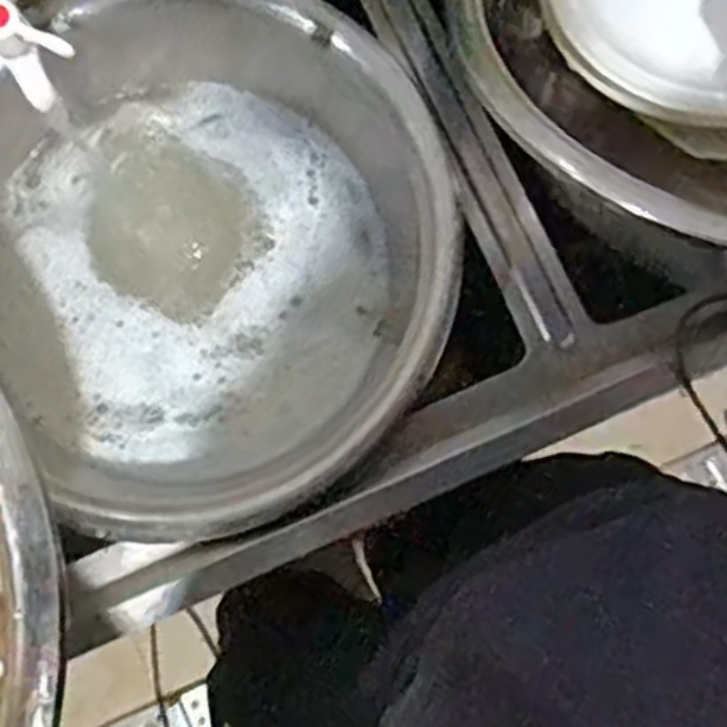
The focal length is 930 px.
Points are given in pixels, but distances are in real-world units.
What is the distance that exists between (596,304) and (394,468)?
0.708 feet

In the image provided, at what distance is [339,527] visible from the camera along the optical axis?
2.396 feet

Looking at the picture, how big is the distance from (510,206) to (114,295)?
36.2cm

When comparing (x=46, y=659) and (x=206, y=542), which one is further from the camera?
(x=206, y=542)

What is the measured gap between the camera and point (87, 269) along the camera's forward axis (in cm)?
83.8

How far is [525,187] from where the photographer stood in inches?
31.05

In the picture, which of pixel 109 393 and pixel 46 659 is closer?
pixel 46 659

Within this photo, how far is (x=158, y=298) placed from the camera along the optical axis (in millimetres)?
835

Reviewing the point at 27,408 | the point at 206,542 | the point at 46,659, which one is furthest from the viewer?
the point at 27,408

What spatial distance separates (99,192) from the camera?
84.6 cm

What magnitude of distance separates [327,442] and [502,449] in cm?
14.1

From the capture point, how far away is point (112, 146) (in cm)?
85.4

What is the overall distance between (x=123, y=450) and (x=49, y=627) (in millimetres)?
295

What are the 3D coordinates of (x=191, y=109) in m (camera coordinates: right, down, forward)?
(-0.165, -0.244, 0.874)

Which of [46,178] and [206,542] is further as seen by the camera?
[46,178]

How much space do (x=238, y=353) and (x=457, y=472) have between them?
22.4 cm

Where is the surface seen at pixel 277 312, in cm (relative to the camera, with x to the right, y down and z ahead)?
(-7.8, -4.6, 83.7)

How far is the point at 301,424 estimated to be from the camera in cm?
81.7

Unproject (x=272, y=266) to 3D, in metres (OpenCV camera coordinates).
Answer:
(-0.084, -0.089, 0.845)

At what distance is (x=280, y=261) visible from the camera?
84.7 centimetres

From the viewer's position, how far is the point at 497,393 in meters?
0.77

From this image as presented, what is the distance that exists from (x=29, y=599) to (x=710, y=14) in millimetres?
703

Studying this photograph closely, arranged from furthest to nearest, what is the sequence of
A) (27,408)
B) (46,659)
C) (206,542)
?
1. (27,408)
2. (206,542)
3. (46,659)
